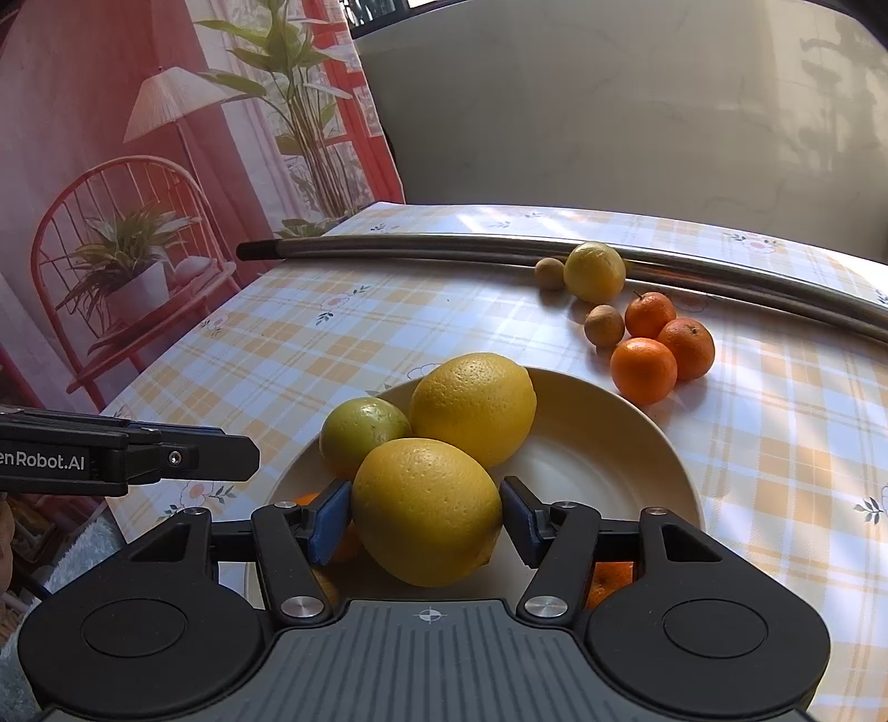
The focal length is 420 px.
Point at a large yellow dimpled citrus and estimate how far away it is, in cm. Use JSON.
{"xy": [427, 510], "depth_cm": 11.7}
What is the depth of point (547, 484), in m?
0.19
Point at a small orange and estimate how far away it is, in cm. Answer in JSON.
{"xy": [642, 364], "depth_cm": 20.1}
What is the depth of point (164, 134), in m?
0.59
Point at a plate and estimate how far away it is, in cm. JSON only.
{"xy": [593, 450], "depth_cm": 19.3}
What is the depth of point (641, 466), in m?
0.17
